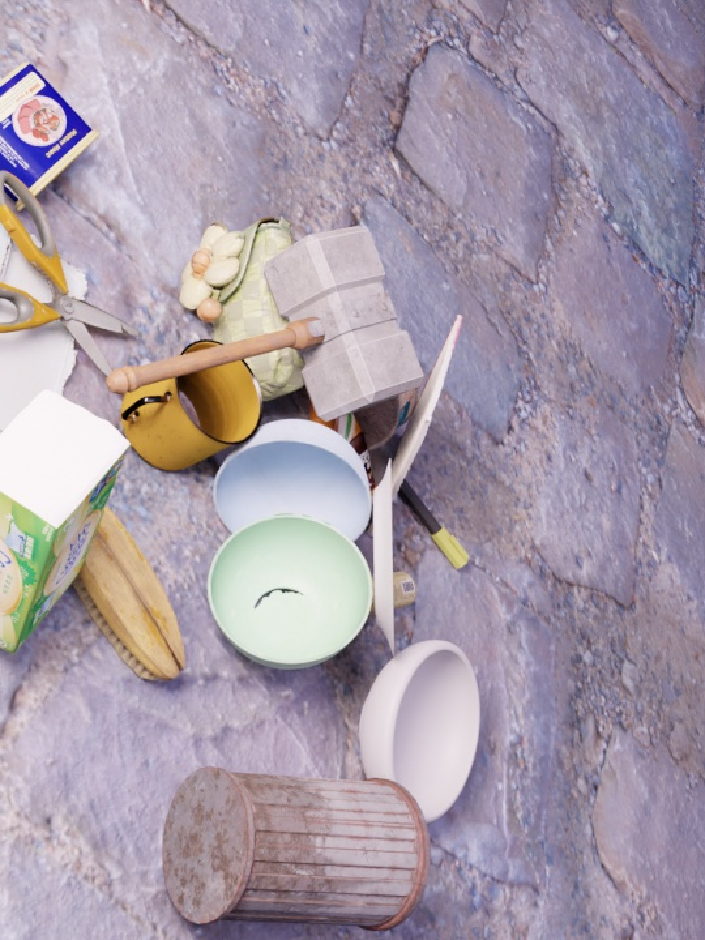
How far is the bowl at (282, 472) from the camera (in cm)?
115.2
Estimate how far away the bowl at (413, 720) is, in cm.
117.8
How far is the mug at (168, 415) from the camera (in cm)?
110.5
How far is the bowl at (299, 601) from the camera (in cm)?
111.6
